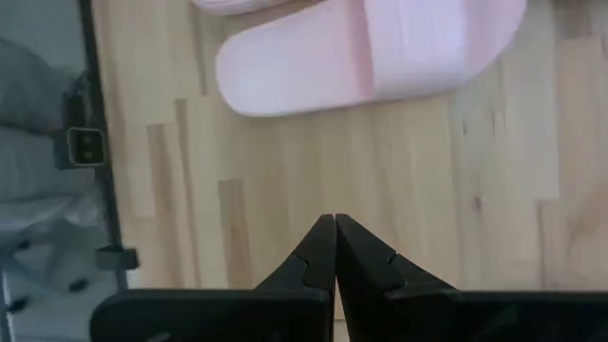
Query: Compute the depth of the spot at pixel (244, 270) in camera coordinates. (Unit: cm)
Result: 36.2 cm
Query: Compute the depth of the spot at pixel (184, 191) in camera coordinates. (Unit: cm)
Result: 37.2 cm
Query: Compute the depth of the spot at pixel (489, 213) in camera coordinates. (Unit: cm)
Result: 30.5 cm
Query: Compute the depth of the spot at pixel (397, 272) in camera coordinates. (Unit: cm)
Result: 6.5 cm
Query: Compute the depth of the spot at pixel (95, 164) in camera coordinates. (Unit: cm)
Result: 36.5 cm
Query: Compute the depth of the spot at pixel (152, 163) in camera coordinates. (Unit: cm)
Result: 37.9 cm
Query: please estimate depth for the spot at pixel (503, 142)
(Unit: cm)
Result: 29.8 cm
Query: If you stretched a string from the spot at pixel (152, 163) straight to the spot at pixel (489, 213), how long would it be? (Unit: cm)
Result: 38.3 cm
